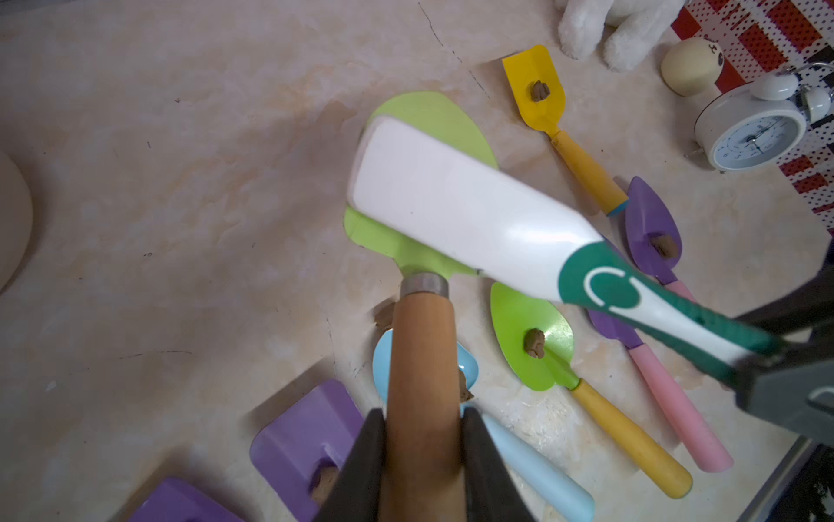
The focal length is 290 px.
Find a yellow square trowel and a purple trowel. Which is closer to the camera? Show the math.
Yellow square trowel: pixel (528, 68), depth ≈ 34.2 cm
Purple trowel: pixel (305, 441), depth ≈ 21.3 cm
Compare the depths: 21.3 < 34.2
Answer: purple trowel
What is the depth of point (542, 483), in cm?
22.6
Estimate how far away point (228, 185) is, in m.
0.262
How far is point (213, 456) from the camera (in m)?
0.212
